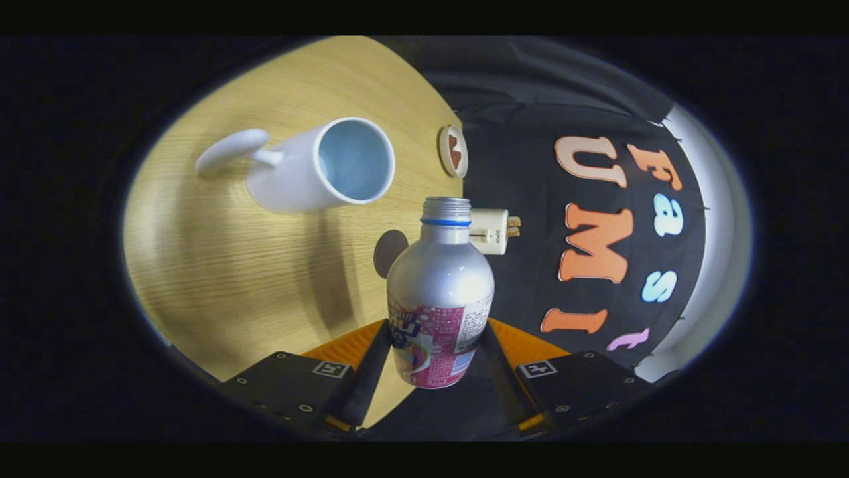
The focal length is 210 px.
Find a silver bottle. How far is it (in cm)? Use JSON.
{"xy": [440, 292], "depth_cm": 10.5}
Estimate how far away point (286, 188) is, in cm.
11.3
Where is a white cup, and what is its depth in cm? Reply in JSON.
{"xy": [312, 169], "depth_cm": 10.2}
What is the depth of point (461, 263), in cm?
11.2
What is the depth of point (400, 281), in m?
0.115
